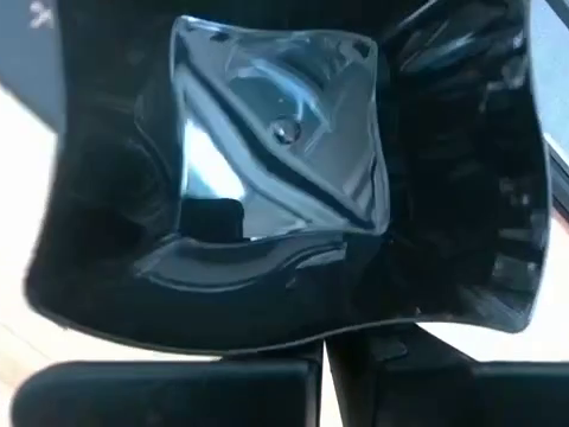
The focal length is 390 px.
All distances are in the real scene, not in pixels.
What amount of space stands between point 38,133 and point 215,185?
153mm

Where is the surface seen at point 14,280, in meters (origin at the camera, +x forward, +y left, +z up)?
(0.214, 0.151, -0.037)

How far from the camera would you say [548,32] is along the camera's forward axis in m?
1.467

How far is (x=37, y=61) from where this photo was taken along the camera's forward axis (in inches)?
8.84

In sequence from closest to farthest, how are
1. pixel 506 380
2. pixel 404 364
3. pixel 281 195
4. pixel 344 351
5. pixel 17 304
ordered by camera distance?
pixel 506 380, pixel 404 364, pixel 344 351, pixel 281 195, pixel 17 304

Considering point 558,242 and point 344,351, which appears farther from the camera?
point 558,242

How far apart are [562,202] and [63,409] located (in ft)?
1.236

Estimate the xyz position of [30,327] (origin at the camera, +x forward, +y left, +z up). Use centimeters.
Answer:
(21.4, 14.2, -6.4)

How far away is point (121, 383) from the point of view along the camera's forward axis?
0.036 m

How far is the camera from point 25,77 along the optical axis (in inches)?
8.77

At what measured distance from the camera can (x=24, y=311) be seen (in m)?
0.214

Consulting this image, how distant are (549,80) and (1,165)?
1.760 m

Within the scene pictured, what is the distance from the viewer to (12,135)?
0.718 ft

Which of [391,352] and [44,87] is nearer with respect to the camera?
[391,352]

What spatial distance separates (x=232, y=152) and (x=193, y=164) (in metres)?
0.014

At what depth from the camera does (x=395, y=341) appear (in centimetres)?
6.5

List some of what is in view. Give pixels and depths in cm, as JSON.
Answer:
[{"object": "squarish wavy-rimmed black plate", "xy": [275, 178], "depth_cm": 13.4}]

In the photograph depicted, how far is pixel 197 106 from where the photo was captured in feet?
0.438
